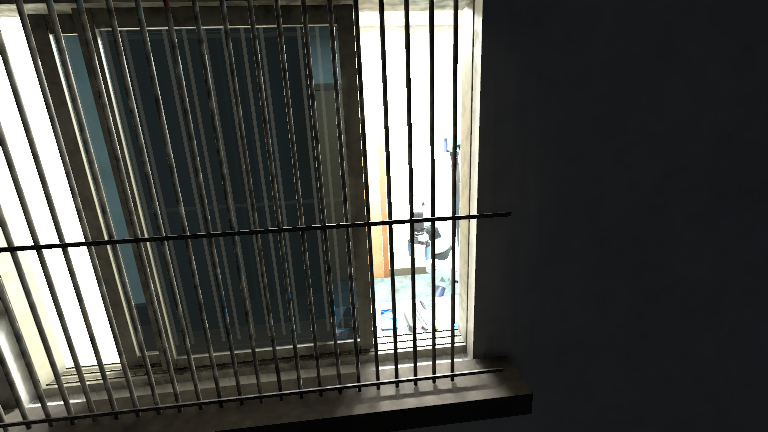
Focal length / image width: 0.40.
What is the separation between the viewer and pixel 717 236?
2.950 ft

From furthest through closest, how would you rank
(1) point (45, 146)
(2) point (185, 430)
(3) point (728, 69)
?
(1) point (45, 146), (3) point (728, 69), (2) point (185, 430)

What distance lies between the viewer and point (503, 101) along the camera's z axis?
2.465 feet

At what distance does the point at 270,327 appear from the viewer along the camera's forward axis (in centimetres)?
75.2

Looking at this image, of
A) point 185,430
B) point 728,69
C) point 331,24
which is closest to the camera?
point 331,24

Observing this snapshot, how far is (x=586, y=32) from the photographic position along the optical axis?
0.732 metres

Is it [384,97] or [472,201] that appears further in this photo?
[472,201]

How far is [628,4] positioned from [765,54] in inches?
15.22

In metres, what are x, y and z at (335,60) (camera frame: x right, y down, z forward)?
(-0.093, -0.299, 0.628)

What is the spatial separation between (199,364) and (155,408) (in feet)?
0.489

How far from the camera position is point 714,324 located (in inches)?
38.38

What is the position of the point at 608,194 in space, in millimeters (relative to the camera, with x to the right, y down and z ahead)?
(574, -55, 835)

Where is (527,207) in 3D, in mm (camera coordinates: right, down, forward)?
(361, -21, 822)

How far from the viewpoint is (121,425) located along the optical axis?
2.484 ft

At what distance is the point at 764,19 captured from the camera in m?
0.764

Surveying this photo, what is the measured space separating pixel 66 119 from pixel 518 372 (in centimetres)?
126.7

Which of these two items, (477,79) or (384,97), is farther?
(477,79)

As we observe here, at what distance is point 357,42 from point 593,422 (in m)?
1.273

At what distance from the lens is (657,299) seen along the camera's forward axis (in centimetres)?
93.2

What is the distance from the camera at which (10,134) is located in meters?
1.376

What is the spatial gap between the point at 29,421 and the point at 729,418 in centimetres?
199.0

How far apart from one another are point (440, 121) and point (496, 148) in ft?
8.841

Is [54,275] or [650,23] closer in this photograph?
[650,23]
